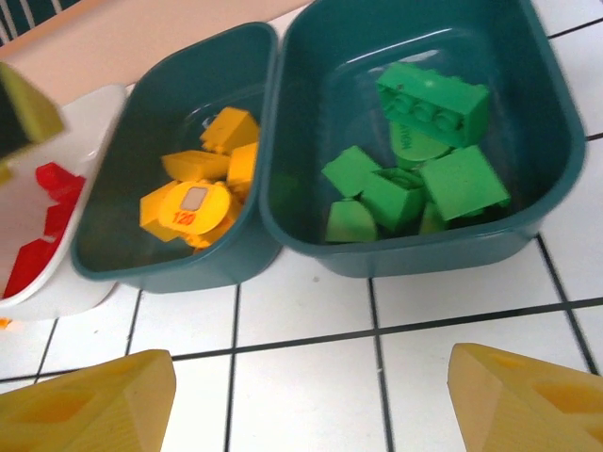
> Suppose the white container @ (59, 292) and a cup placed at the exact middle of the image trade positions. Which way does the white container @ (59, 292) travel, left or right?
right
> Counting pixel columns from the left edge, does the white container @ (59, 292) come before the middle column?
yes
